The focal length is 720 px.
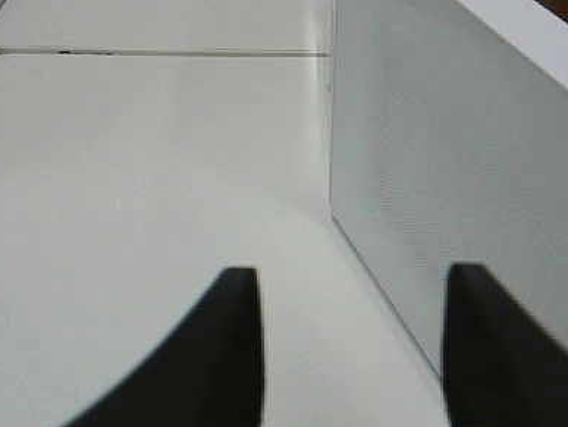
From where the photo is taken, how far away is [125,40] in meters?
0.752

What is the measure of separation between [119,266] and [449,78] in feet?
0.968

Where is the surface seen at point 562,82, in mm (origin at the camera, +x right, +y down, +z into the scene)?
(107, -50, 268)

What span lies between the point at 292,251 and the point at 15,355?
0.624 ft

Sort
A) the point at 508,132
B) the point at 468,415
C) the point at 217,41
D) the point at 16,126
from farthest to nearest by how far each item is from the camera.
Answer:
the point at 217,41
the point at 16,126
the point at 508,132
the point at 468,415

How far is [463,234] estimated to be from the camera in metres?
0.378

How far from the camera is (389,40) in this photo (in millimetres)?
386

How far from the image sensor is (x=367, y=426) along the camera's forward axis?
0.443 meters

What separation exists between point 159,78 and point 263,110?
0.372 ft

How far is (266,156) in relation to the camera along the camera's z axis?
2.024 ft

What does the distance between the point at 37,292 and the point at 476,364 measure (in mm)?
468

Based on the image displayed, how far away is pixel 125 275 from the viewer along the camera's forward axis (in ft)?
1.744

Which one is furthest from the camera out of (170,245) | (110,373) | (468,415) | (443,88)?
(170,245)

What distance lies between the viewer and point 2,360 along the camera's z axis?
0.486m

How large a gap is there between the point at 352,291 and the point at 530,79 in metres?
0.258

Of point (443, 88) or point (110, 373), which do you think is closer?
point (443, 88)

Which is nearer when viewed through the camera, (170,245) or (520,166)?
(520,166)

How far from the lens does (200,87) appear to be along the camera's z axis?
27.19 inches

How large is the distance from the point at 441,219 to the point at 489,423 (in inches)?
12.23

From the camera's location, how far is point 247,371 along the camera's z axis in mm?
108

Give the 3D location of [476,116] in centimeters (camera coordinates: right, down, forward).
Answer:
(9.0, -4.5, 33.1)

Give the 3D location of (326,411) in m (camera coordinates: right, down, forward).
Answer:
(0.026, 0.117, 0.451)

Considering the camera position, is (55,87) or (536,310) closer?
(536,310)
